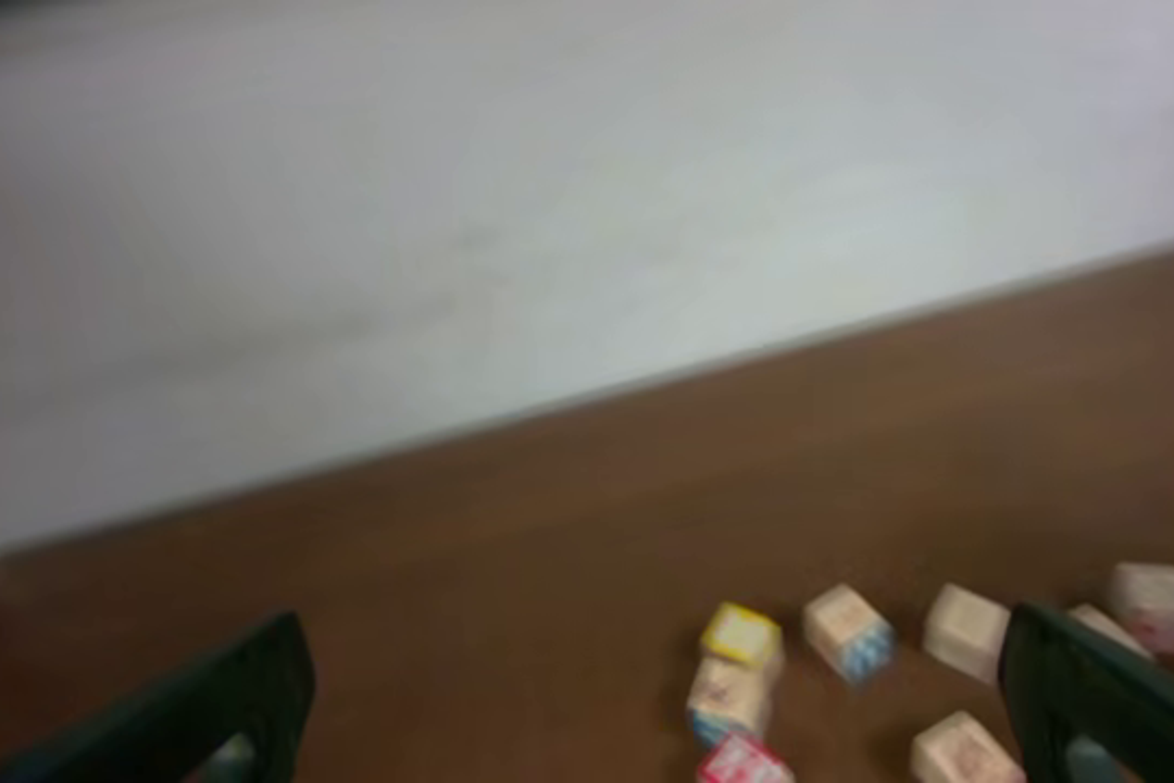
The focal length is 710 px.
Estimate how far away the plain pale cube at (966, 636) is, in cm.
38.9
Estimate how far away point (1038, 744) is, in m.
0.086
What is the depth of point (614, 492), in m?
0.548
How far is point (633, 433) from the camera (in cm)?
60.5
